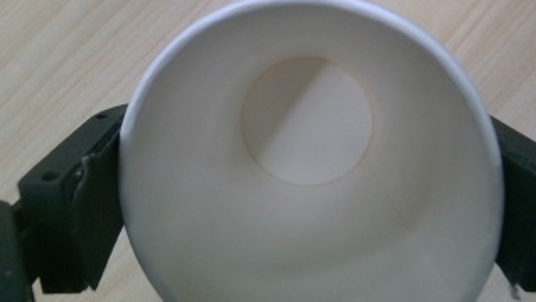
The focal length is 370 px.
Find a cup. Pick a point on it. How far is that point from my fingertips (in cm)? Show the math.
Where the fingertips would meet: pixel (282, 124), depth ~ 11.4 cm
Cup: pixel (304, 145), depth ~ 12.9 cm
Forward = object depth - fingertip depth = 12.9 - 11.4 = 1.5 cm
Right of the fingertips ~ 0.9 cm
Down from the fingertips ~ 0.9 cm
Straight-line distance = sqrt(forward**2 + right**2 + down**2) = sqrt(1.5**2 + 0.9**2 + 0.9**2) = 2.0 cm
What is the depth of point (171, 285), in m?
0.076
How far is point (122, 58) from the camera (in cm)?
18.0
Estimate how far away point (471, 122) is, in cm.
6.6
